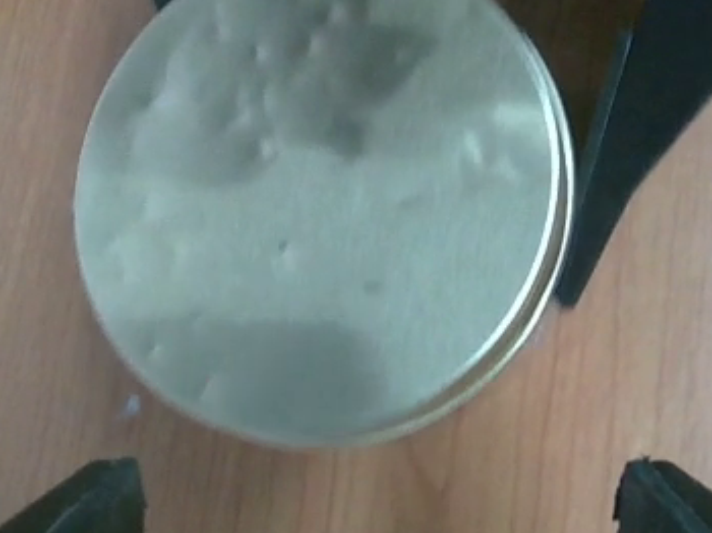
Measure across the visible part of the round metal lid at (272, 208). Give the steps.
True span ≈ 8.0 cm
Opposite edges: (78, 248), (565, 149)
Span in the image = sqrt((565 - 78)^2 + (248 - 149)^2) = 497 px
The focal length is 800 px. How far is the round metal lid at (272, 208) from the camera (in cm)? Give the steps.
Depth = focal length * true span / span in the image = 800 * 8.0 / 497 = 12.9 cm
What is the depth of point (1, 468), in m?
0.203
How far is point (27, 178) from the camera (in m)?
0.217
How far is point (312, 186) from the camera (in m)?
0.125
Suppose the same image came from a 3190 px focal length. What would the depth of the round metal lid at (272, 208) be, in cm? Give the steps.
Depth = focal length * true span / span in the image = 3190 * 8.0 / 497 = 51.3 cm
